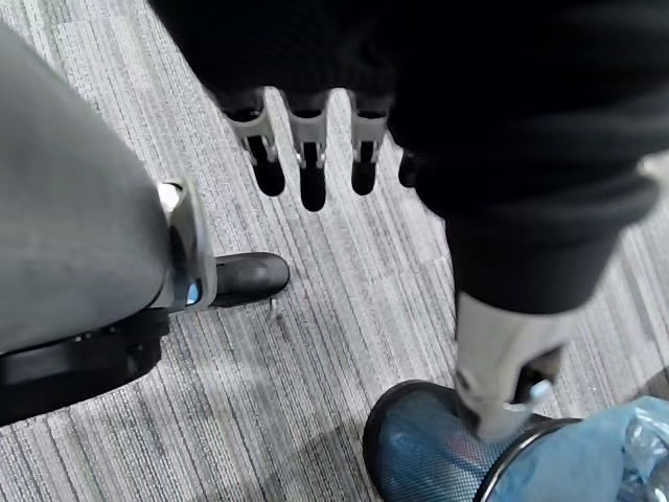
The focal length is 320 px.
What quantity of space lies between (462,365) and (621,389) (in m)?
0.755

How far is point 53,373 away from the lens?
0.078 meters

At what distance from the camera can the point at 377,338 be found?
1.559 ft

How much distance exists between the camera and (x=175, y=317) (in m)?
0.398

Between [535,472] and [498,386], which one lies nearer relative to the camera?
[498,386]

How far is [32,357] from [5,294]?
0.038m

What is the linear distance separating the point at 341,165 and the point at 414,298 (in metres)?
0.242

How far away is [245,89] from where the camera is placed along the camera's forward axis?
0.071 m

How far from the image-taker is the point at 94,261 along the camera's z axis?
6.9 cm

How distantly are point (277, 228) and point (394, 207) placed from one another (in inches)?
7.68

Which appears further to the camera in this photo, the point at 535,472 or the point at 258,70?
the point at 535,472

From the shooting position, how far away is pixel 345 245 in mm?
485

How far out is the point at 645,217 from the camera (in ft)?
0.143

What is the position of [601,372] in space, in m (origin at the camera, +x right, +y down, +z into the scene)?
(0.473, 0.209, 0.584)

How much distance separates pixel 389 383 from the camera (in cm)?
47.0

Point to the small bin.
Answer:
(402,449)

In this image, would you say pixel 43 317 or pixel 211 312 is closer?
pixel 43 317

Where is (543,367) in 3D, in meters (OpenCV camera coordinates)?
(0.039, 0.021, 0.062)
